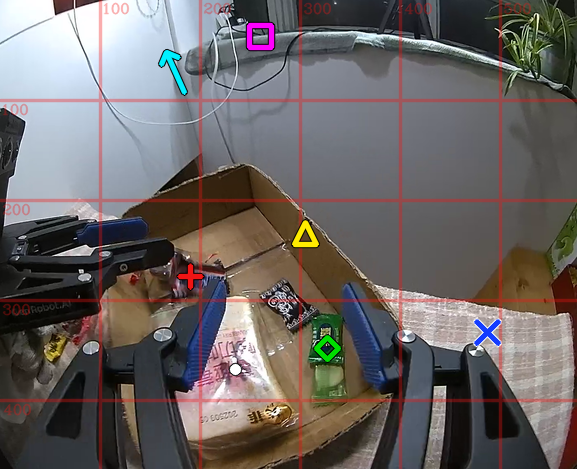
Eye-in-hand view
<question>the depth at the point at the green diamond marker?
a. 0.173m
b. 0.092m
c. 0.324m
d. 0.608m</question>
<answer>a</answer>
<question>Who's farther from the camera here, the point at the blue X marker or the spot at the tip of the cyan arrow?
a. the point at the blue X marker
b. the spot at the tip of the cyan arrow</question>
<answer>b</answer>
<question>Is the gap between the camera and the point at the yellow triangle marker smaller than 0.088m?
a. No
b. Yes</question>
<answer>a</answer>
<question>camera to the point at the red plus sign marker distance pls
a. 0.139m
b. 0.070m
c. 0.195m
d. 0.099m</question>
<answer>c</answer>
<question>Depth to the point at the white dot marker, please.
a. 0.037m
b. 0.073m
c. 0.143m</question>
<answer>c</answer>
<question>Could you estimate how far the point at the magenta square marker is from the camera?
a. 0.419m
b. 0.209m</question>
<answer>a</answer>
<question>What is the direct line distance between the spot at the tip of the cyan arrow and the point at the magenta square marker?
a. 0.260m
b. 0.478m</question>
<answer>a</answer>
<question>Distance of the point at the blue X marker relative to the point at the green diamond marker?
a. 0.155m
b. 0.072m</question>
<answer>a</answer>
